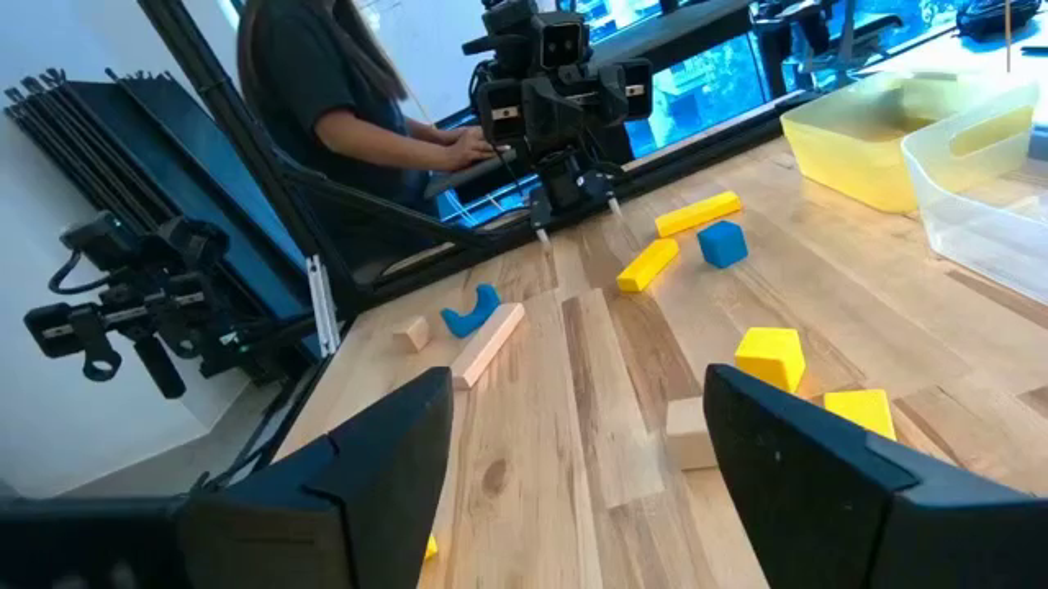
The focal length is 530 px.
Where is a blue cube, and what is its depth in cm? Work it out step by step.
Location: (722, 242)
Edges: (713, 224), (733, 264)
Apparent size = sqrt((733 - 713)^2 + (264 - 224)^2) = 45 px
Actual size: about 4.1 cm
Depth = focal length * actual size / apparent size = 530 * 4.1 / 45 = 48.3 cm
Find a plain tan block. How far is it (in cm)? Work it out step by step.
Location: (690, 444)
Edges: (678, 400), (694, 468)
Apparent size = sqrt((694 - 678)^2 + (468 - 400)^2) = 70 px
Actual size: about 3.9 cm
Depth = focal length * actual size / apparent size = 530 * 3.9 / 70 = 29.5 cm
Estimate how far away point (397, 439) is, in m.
0.07
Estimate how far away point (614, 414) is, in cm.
37.4
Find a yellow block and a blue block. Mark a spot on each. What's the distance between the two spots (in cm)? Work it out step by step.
Yellow block: at (718, 205), depth: about 57.6 cm
Blue block: at (464, 324), depth: about 58.1 cm
Gap in the image plane: about 30.5 cm
Depth gap = 58.1 - 57.6 = 0.5 cm
Total distance = sqrt(gap in the image plane^2 + depth gap^2) = sqrt(30.5^2 + 0.5^2) = 30.5 cm
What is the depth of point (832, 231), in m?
0.46
